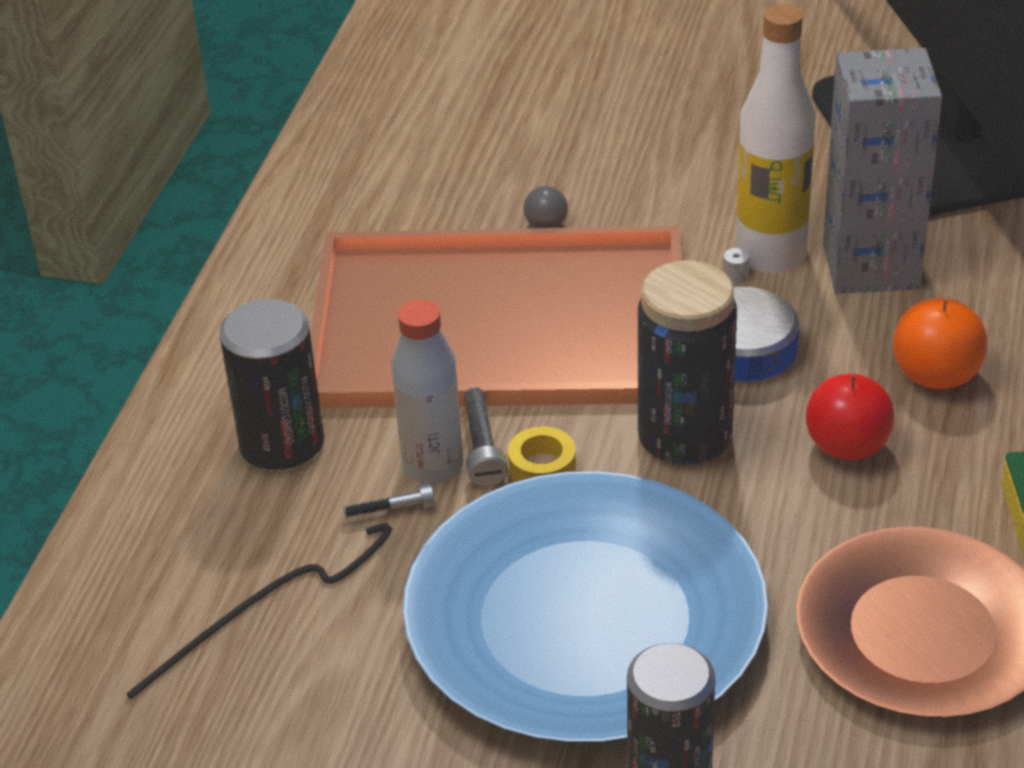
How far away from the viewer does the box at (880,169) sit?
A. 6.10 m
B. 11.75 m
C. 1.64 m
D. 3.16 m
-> C.
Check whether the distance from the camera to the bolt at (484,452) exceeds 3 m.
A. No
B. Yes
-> A.
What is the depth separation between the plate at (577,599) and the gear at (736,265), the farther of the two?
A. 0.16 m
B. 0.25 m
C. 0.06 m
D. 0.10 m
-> B.
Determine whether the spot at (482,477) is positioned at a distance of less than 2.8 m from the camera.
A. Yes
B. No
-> A.
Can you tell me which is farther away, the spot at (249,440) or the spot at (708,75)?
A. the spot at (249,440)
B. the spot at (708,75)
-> B.
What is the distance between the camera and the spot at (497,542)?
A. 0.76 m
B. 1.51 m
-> B.
